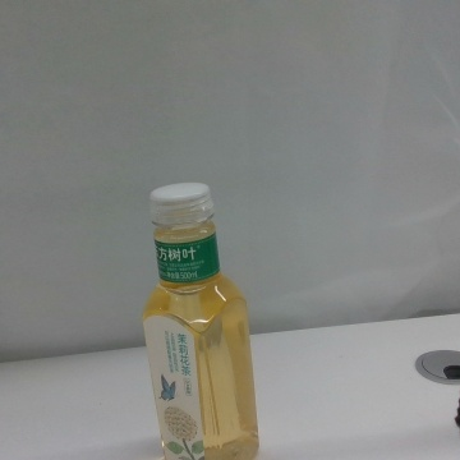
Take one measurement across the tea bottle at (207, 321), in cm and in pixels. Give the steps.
Real size: about 7.1 cm
Endpoints: (143, 328), (248, 318)
Size in the image = sqrt((248 - 143)^2 + (328 - 318)^2) = 105 px
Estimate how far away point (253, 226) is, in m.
0.592
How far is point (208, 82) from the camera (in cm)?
54.4
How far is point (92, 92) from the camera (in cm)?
54.3
